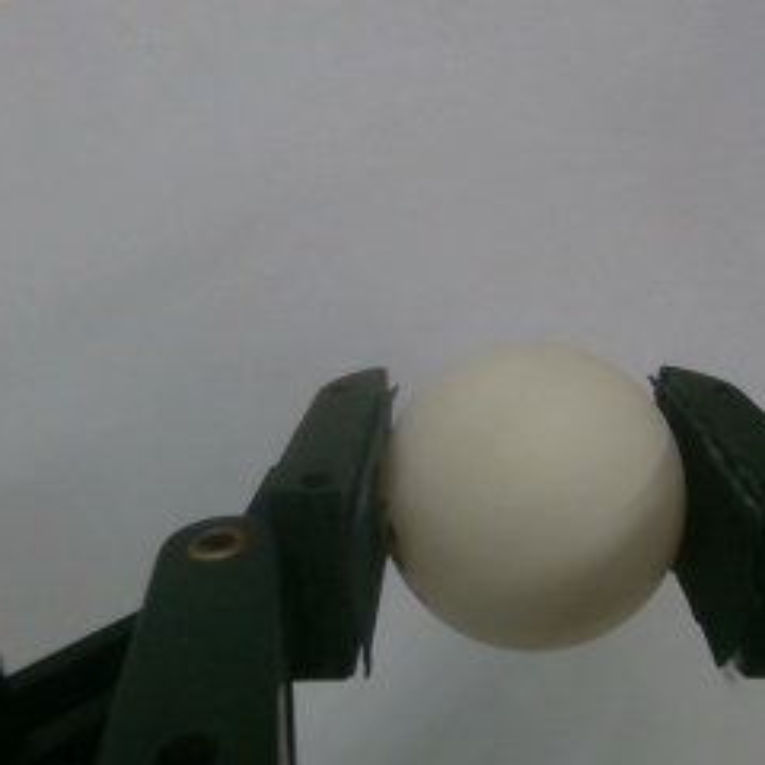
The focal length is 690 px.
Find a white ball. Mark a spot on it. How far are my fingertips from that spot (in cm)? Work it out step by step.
Where the fingertips would meet: pixel (515, 428), depth: about 11.4 cm
White ball: pixel (533, 482), depth: about 7.9 cm
Forward = object depth - fingertip depth = 7.9 - 11.4 = -3.5 cm
Right of the fingertips: about -0.1 cm
Down from the fingertips: about 0.4 cm
Distance = sqrt(forward^2 + right^2 + down^2) = sqrt((-3.5)^2 + (-0.1)^2 + 0.4^2) = 3.5 cm
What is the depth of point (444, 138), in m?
0.30
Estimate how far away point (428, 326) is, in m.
0.25
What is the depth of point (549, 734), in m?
0.18
